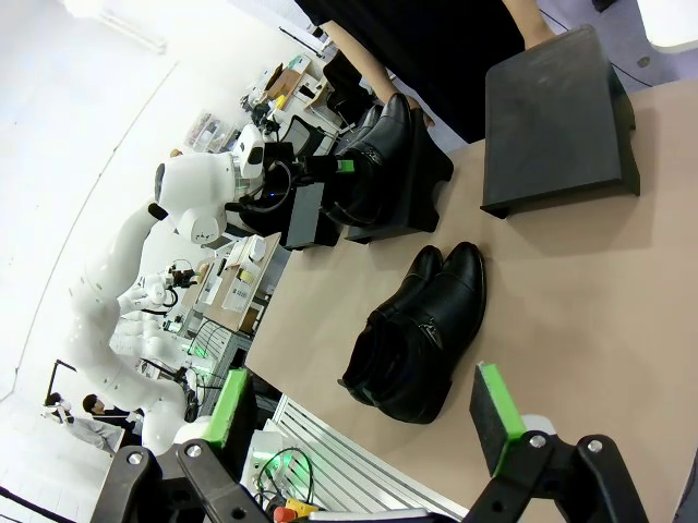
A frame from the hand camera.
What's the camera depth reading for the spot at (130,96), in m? It's roughly 4.36 m from the lens.
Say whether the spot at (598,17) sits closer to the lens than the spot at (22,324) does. Yes
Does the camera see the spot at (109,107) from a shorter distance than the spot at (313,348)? No
